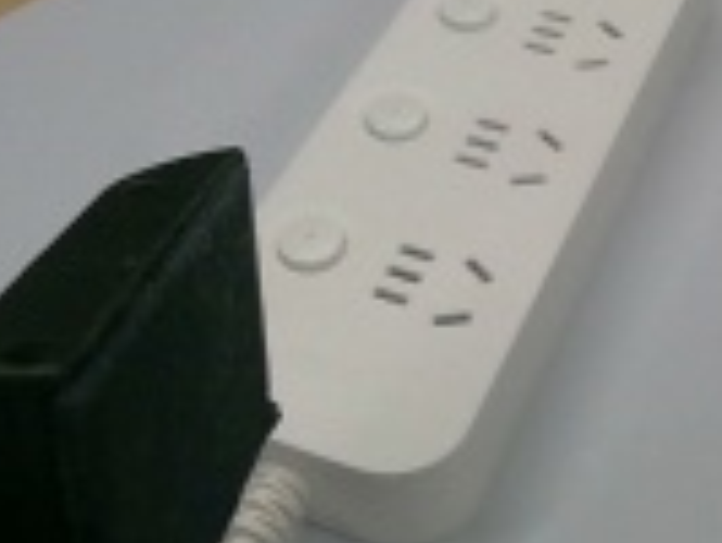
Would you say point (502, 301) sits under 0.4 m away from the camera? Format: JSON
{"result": true}

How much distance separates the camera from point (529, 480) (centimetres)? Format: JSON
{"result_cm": 25.6}

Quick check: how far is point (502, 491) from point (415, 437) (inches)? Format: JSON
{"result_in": 1.4}

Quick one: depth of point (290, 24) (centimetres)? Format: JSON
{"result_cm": 35.6}

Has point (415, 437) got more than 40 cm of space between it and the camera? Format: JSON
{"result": false}

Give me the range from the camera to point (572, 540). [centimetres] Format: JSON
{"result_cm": 24.5}

